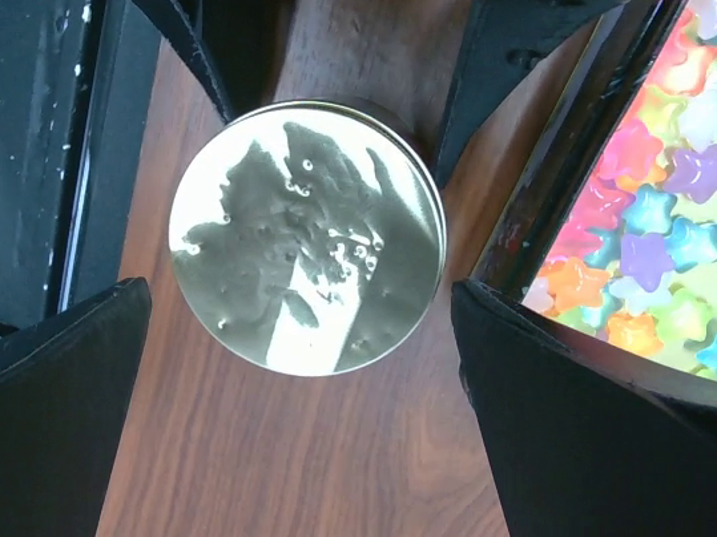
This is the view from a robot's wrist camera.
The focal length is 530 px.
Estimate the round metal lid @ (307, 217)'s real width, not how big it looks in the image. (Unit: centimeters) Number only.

8.0

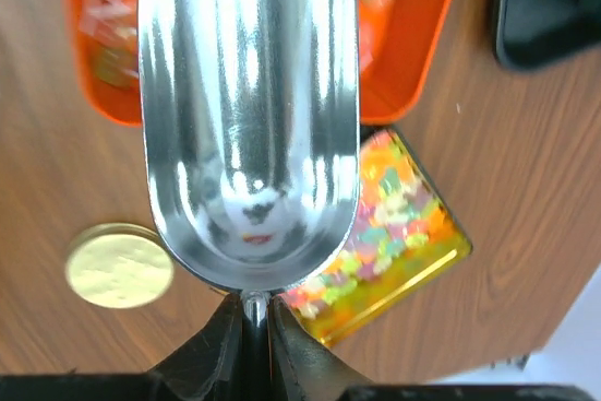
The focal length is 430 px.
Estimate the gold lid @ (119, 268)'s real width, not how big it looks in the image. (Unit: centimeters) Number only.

8.2

